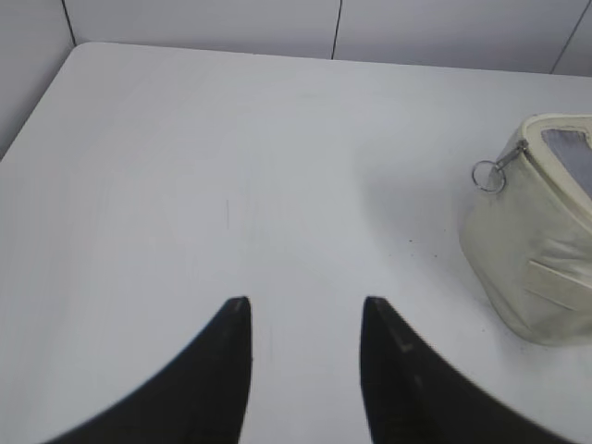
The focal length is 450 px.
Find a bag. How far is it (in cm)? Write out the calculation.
Pixel: (536, 251)
Endpoints: (525, 120), (525, 339)
Span in the image = 339 - 120 = 219 px
True span ≈ 18.6 cm
Depth = focal length · true span / span in the image = 450 · 18.6 / 219 = 38.2 cm
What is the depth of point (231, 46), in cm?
69.0
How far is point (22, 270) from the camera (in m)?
0.397
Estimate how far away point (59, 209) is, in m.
0.446
